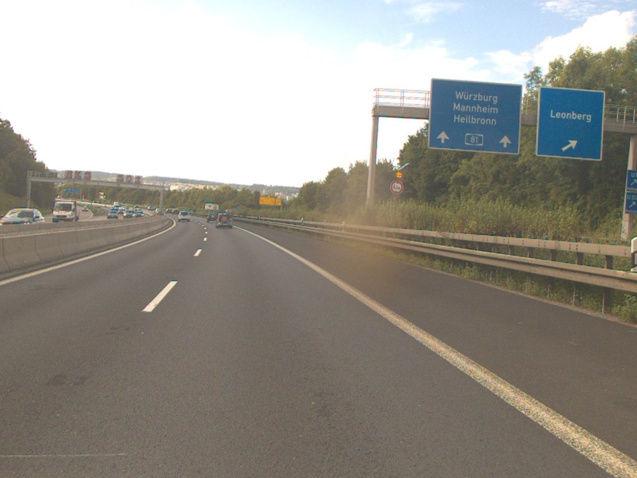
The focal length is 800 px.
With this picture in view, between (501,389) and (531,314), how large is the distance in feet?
19.8

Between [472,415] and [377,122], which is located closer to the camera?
[472,415]

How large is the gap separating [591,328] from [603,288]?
4.64 meters

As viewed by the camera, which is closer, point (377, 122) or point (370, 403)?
point (370, 403)

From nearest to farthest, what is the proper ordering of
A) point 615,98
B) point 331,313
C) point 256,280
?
point 331,313
point 256,280
point 615,98

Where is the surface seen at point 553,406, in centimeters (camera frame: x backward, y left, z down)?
(-683, -194, 132)

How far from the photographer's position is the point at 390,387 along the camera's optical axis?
24.6 ft

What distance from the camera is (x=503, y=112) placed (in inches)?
1909

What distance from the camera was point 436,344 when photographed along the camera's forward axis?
999 centimetres

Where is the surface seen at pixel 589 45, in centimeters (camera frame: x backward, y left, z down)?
(-6594, -2187, -1493)

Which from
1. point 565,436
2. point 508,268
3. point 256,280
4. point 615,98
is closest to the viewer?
point 565,436

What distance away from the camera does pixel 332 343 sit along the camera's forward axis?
9.89 metres

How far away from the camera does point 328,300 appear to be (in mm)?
14861

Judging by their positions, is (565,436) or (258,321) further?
(258,321)

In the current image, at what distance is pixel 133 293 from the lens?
15543mm

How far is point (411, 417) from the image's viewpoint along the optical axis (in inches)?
249

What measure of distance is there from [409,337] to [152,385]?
4177 millimetres

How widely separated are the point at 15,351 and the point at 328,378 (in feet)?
11.9

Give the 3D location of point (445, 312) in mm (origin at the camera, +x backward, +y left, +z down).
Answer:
(-13336, -2075, 1139)

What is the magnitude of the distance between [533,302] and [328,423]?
32.7 feet

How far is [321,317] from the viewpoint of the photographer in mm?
12419

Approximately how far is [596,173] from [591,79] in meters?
6.48

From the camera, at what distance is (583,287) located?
54.6 feet
